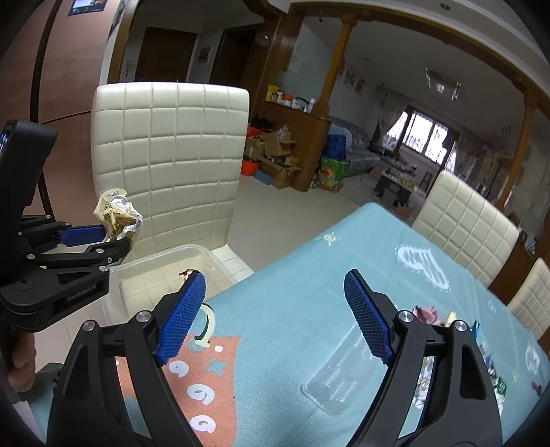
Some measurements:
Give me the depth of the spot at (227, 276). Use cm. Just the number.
40.7

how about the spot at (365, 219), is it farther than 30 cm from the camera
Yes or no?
Yes

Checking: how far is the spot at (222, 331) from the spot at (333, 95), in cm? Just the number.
406.2

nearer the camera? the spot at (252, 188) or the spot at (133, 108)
spot at (133, 108)

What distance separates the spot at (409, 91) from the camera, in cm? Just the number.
370.6

